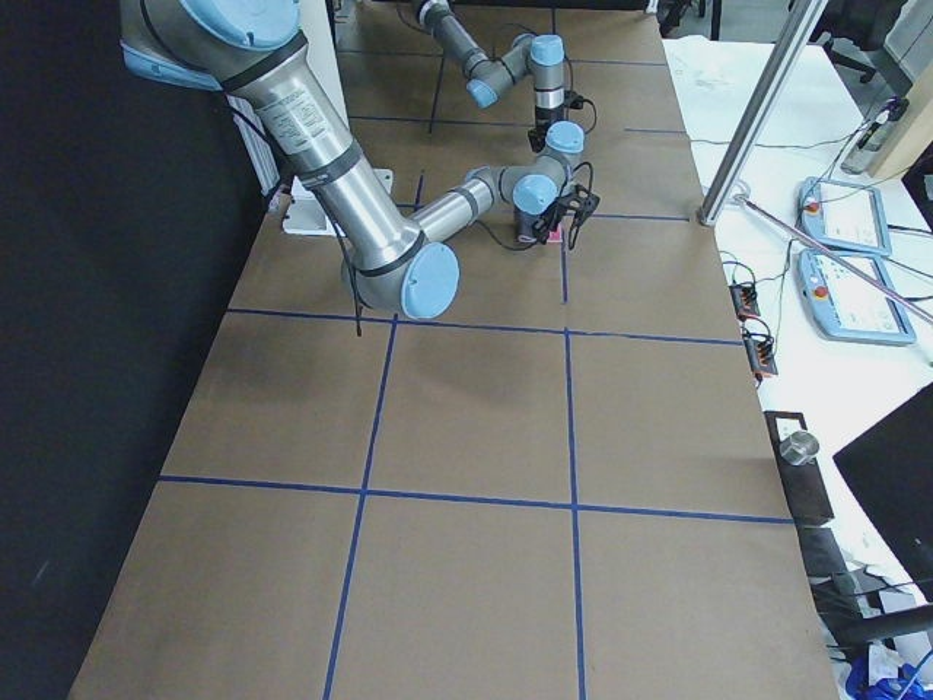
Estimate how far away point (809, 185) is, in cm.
163.9
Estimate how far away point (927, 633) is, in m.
0.932
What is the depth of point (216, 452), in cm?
106.3
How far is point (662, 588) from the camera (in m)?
0.925
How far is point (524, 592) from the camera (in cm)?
92.1
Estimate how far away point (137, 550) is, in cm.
95.7
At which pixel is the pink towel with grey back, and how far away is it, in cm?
(557, 235), 139.7 cm
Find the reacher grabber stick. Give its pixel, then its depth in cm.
(741, 191), 164.9 cm
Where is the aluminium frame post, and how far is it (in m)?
(798, 28), 1.026 m
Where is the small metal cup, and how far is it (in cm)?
(801, 448), 107.9 cm
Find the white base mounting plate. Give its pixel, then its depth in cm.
(301, 215), 142.4 cm
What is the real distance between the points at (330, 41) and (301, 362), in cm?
67.4
